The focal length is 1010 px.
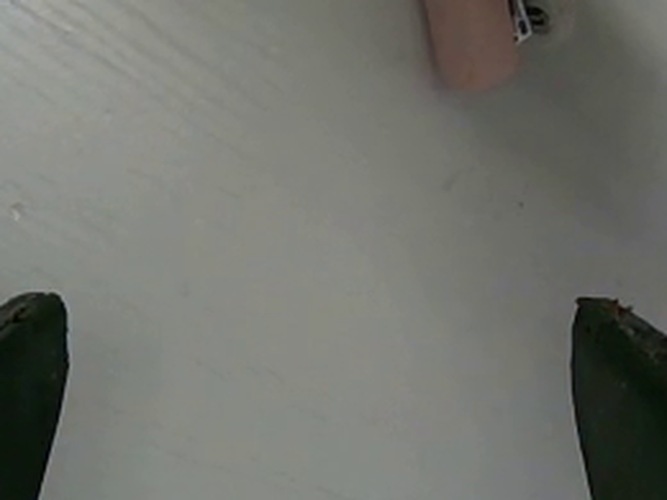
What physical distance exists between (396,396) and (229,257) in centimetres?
8.5

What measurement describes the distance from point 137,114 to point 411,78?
93mm

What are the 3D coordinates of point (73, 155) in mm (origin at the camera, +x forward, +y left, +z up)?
(266, 68, 25)

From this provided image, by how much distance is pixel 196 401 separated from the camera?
30.3 cm

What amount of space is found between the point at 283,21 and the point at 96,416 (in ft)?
0.409

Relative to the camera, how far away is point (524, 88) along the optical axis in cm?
34.7

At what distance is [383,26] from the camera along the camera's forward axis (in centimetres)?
31.0

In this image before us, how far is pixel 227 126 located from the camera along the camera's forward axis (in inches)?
11.35

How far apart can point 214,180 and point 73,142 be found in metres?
0.043

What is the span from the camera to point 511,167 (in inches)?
13.87

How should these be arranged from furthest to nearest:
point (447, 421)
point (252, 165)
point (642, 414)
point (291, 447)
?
point (447, 421) → point (291, 447) → point (252, 165) → point (642, 414)

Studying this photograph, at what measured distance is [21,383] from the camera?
0.437 ft

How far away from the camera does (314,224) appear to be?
312 millimetres

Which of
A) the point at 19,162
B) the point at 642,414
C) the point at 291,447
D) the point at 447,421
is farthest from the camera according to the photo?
the point at 447,421

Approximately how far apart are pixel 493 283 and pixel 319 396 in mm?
78

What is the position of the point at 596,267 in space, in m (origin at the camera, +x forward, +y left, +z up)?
(0.388, -0.102, -0.007)

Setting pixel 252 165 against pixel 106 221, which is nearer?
pixel 106 221

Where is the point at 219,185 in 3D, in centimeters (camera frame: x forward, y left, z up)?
(29.1, 3.3, 1.9)

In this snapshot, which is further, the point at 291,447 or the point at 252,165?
the point at 291,447

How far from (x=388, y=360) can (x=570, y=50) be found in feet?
0.419

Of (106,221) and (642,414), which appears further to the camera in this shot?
(106,221)

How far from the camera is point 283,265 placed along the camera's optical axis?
12.18 inches

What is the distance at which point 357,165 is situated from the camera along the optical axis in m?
0.316
